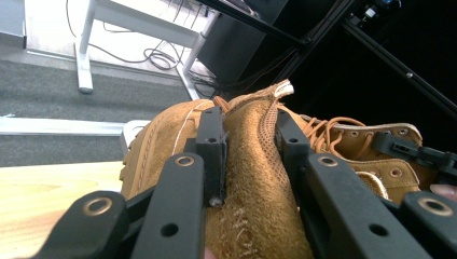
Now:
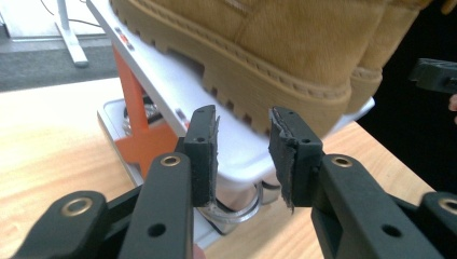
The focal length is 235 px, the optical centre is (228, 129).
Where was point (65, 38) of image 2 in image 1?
[78, 61]
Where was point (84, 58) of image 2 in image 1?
[90, 86]
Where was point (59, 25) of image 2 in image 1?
[77, 47]
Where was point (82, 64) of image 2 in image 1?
[86, 90]
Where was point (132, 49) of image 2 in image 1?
hidden
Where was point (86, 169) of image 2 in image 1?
out of view
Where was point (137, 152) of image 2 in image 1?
out of view
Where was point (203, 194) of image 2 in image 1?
on the gripper
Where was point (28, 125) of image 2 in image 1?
[19, 213]
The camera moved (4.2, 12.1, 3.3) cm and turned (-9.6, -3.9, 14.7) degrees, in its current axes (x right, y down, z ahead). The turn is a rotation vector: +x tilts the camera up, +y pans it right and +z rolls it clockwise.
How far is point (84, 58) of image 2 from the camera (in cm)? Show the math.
Match in image 1: (90, 86)
Lens distortion: small
With the camera's turn undone = (90, 86) rotated by (9.6, 3.9, -14.7) degrees = (95, 82)
Shift in y = 82 - 58 = 24 px
Pixels from centre = 82 - 129 = -47 px
Depth = (focal length × move down - pixels from centre × move ahead) / shift = (235 × 12.1 - (-47) × 3.3) / 24 = (2843.5 - (-155.1)) / 24 = 2998.6 / 24 = 124.9 cm
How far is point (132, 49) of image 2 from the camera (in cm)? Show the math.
Match in image 1: hidden, so can't triangulate
Depth ≈ 19.1 cm
